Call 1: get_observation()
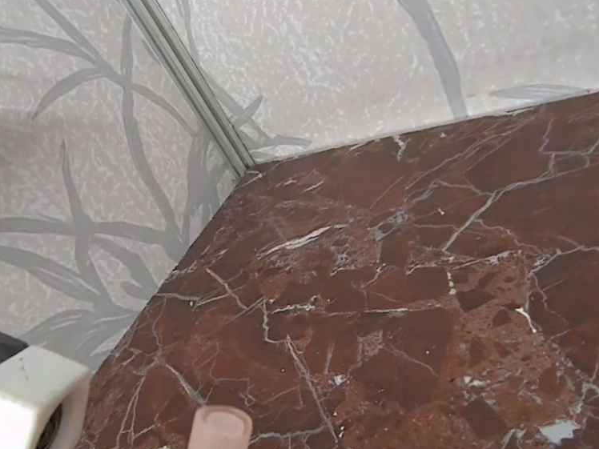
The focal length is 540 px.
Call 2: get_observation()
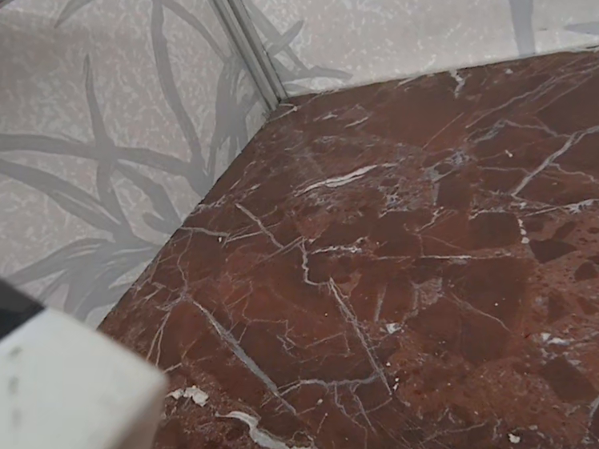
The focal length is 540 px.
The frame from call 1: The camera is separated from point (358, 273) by 0.563m.
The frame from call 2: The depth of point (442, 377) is 0.382m.
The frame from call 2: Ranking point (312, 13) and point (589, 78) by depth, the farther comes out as point (312, 13).
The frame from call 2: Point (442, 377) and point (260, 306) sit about 0.200m from each other.
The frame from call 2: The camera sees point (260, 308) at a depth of 0.522m.
